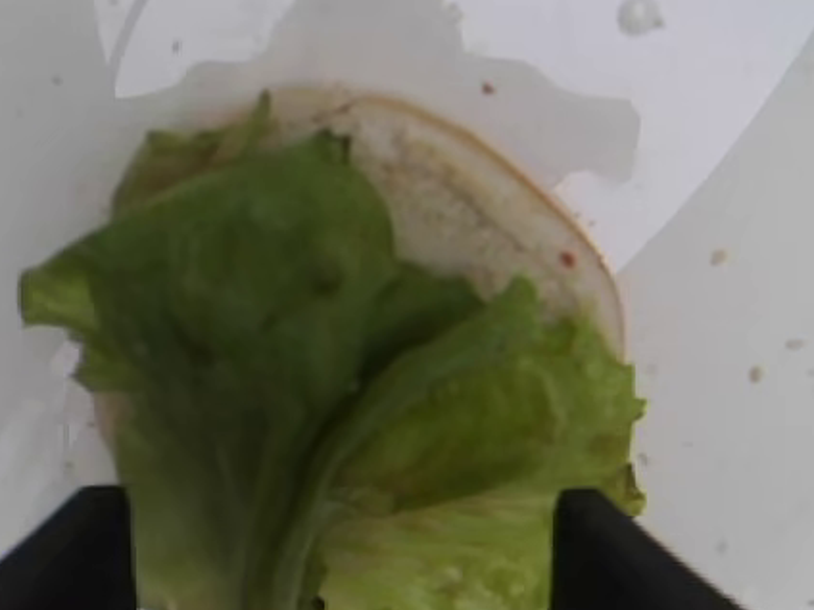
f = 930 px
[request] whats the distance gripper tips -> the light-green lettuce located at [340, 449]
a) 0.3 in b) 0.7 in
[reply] b)
